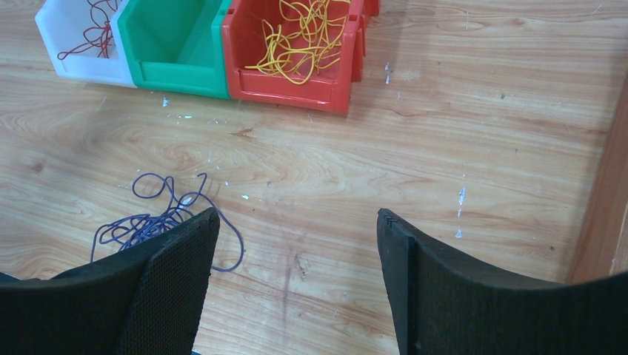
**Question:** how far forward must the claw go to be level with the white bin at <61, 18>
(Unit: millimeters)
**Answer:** 296 millimeters

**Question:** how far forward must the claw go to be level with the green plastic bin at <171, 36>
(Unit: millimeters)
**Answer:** 287 millimeters

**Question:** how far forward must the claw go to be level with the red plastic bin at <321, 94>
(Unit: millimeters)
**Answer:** 155 millimeters

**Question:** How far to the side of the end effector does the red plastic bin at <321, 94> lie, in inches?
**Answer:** Right 0.6 inches

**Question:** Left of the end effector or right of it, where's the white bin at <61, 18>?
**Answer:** Left

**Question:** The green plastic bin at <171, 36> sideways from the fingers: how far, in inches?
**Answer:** Left 6.3 inches

